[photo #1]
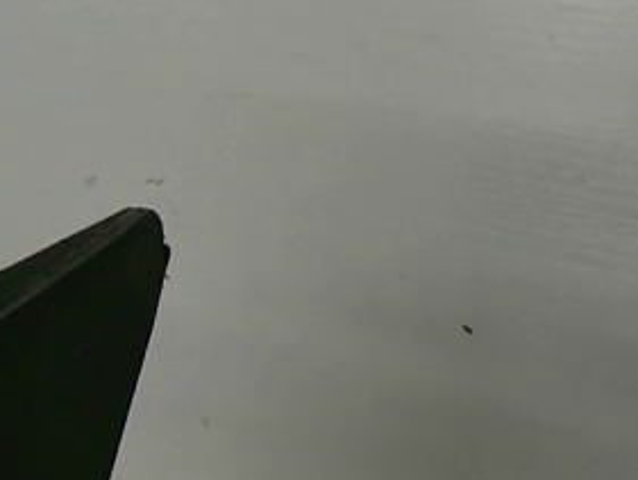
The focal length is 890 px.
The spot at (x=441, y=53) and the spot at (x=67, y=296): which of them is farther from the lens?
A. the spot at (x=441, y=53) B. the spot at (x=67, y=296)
A
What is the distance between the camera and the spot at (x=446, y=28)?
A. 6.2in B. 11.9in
B
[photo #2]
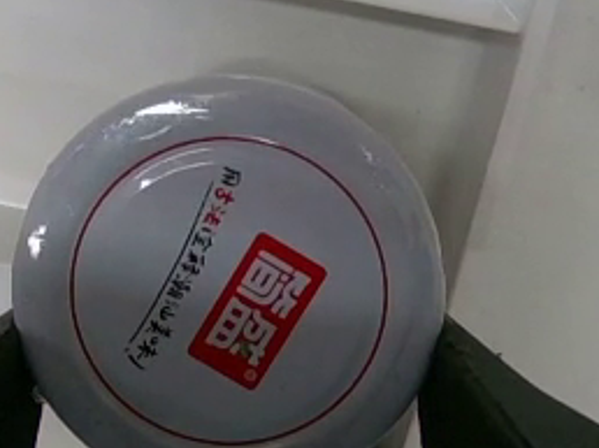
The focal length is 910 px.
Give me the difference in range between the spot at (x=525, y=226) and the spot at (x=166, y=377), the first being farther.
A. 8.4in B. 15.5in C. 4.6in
C
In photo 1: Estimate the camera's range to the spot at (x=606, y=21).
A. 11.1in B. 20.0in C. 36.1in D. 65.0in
A
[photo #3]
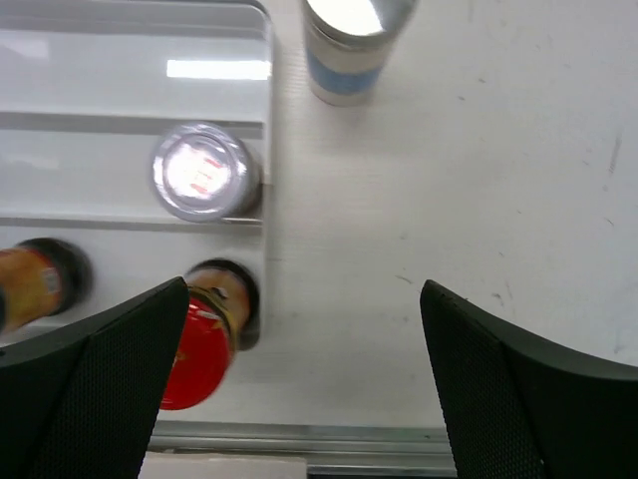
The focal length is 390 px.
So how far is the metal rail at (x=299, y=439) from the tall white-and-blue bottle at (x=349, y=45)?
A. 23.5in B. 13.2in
B
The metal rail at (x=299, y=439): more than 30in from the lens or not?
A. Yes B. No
B
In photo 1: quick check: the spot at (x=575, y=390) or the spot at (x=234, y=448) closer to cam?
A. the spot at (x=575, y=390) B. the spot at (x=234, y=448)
A
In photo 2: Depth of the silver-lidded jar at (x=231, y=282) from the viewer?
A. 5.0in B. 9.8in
A
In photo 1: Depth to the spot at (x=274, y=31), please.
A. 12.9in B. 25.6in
A
